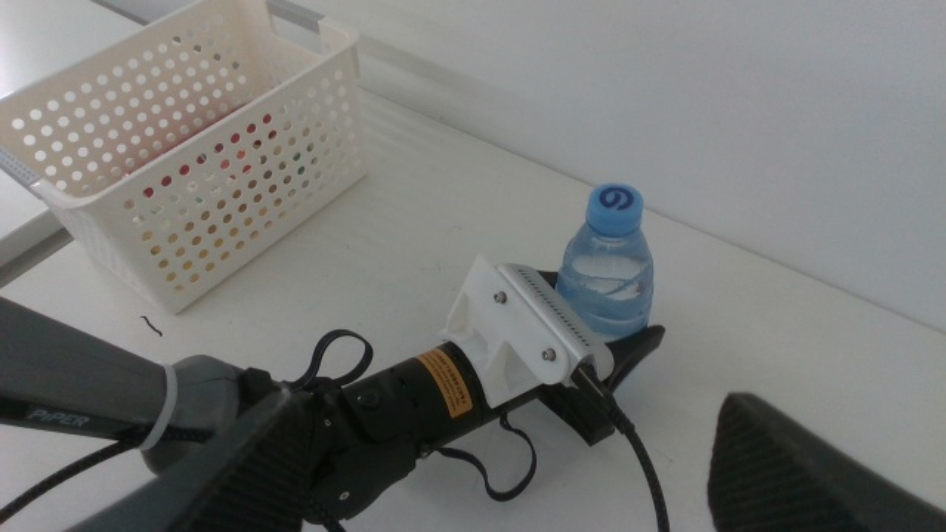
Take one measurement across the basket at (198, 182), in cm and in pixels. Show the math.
Real span: about 26.6 cm
Edge pixels: (63, 225), (339, 26)
Span in the image = sqrt((339 - 63)^2 + (225 - 26)^2) = 340 px
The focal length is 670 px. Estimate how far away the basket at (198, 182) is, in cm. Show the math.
Distance from the camera = focal length * real span / span in the image = 670 * 26.6 / 340 = 52.4 cm
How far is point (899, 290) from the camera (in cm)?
50.8
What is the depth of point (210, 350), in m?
0.535
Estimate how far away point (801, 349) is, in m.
0.509
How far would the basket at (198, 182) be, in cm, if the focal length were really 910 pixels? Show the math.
Distance from the camera = focal length * real span / span in the image = 910 * 26.6 / 340 = 71.2 cm
